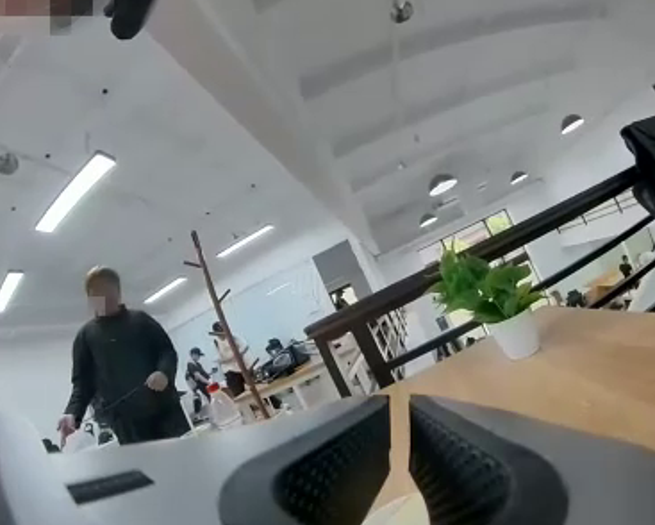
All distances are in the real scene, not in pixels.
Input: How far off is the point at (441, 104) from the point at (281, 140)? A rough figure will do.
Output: The distance separating the point at (281, 140) and the point at (441, 104) is roughly 13 feet.
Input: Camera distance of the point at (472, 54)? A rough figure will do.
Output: The point at (472, 54) has a depth from the camera of 10 feet.
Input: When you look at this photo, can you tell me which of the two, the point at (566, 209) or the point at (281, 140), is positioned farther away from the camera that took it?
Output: Checking the point at (566, 209) against the point at (281, 140), the farther from the camera turns out to be the point at (281, 140).
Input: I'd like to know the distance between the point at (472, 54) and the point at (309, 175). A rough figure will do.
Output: Measured in 3D, the distance from the point at (472, 54) to the point at (309, 175) is 11 feet.
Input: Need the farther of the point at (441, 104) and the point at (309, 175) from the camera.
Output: Between the point at (441, 104) and the point at (309, 175), the more distant from the lens is the point at (441, 104).
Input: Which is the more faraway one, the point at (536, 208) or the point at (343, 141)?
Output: Out of the point at (536, 208) and the point at (343, 141), the one further from the camera is the point at (536, 208).
